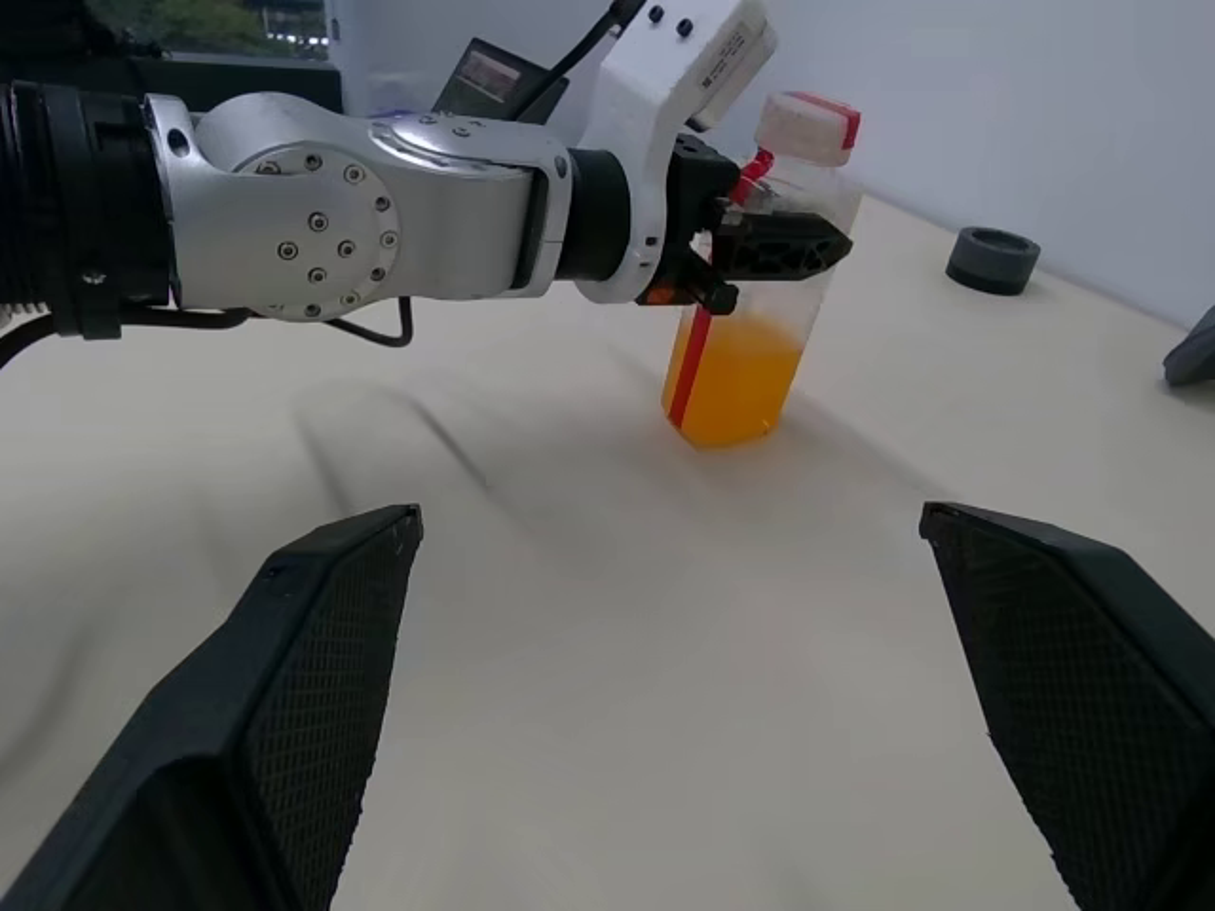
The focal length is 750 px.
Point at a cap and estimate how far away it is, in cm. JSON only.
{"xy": [811, 128], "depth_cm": 28.6}
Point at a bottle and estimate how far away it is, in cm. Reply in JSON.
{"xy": [731, 371], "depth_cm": 34.7}
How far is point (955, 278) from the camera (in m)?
0.602
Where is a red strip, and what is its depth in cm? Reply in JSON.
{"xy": [703, 321], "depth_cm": 32.8}
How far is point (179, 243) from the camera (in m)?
0.204
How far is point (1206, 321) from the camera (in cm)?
44.7
